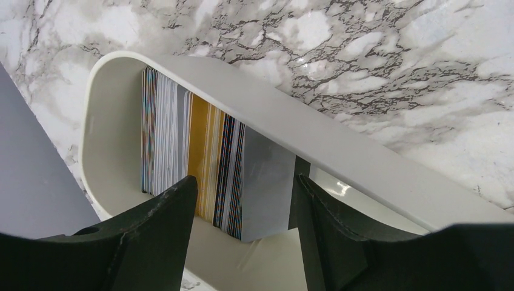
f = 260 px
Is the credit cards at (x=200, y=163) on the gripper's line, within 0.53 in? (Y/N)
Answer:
N.
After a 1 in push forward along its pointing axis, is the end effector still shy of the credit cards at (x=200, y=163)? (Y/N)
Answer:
N.
